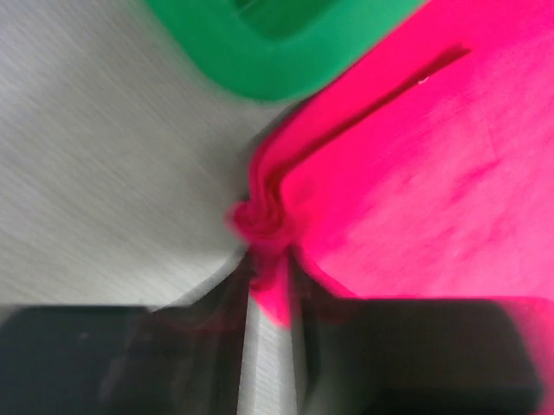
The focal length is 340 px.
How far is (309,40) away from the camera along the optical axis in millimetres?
60

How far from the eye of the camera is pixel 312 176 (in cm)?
14.2

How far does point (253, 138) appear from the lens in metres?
0.13

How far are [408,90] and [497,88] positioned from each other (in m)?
0.05

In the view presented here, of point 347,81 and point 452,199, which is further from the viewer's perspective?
point 452,199

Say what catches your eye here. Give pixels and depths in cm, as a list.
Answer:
- green tray (277, 60): 6.0 cm

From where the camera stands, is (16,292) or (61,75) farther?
(16,292)

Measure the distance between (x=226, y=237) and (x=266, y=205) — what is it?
2.3 centimetres

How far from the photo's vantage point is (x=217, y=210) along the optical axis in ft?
0.45

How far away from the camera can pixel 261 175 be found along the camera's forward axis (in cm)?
13.4

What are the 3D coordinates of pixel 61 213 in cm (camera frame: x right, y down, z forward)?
(-7.8, 0.1, 12.1)

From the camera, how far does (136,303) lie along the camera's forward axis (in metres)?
0.15

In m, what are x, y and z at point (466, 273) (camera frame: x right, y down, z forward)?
(0.110, 0.038, 0.197)

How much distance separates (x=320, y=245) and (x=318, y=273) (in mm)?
16

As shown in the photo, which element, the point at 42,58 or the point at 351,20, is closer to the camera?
the point at 351,20

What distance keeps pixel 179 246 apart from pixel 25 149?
6.3cm

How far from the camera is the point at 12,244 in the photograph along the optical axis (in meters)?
0.12

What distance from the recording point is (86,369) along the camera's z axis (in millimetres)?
30
